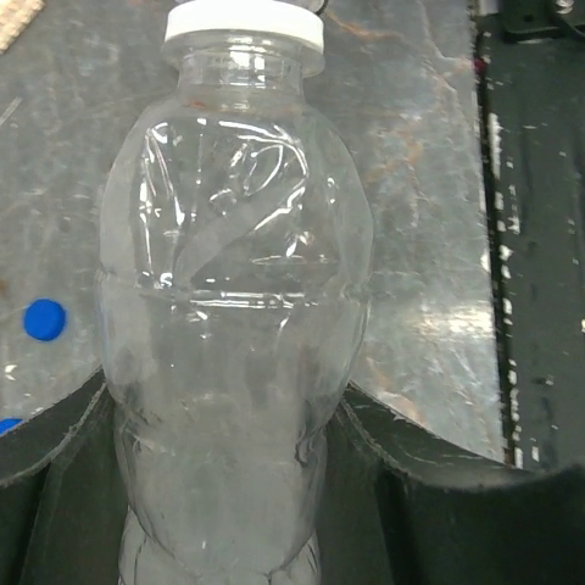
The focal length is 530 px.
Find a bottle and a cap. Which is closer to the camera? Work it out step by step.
Bottle: at (237, 213), depth: about 8.4 cm
Cap: at (46, 313), depth: about 38.1 cm
Comparison: 8.4 < 38.1
Closer: bottle
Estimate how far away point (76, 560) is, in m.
0.078
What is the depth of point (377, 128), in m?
0.359
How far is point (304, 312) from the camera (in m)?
0.085
